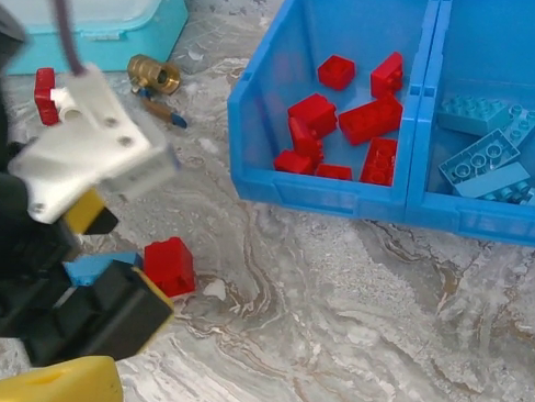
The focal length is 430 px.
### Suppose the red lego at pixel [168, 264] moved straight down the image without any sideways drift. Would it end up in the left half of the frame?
yes

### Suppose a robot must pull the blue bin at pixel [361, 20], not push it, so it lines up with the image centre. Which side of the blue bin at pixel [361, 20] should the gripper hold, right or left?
left

